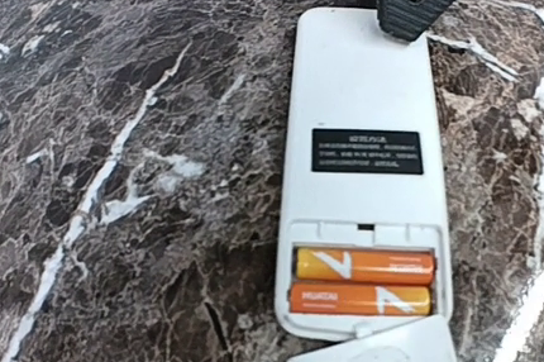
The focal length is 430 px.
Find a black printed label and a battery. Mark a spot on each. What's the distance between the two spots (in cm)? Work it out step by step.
Black printed label: pixel (380, 152), depth ≈ 14.2 cm
Battery: pixel (394, 267), depth ≈ 13.2 cm
Gap in the image plane ≈ 3.7 cm
Depth gap = 14.2 − 13.2 = 1.0 cm
Distance = √(gap in the image plane² + depth gap²) = √(3.7² + 1.0²) = 3.8 cm
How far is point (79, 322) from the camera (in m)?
0.13
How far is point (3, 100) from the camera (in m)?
0.17
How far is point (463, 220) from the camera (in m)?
0.15
